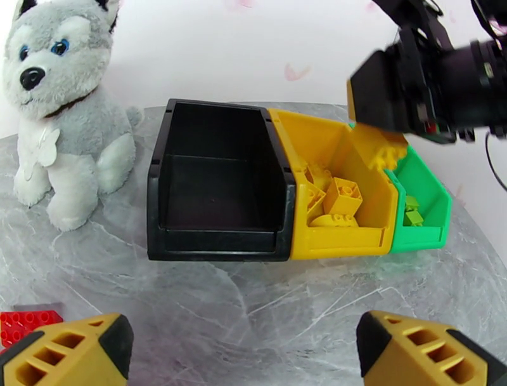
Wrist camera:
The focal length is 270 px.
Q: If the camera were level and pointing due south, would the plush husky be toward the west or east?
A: East.
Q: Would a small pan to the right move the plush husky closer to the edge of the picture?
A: Yes.
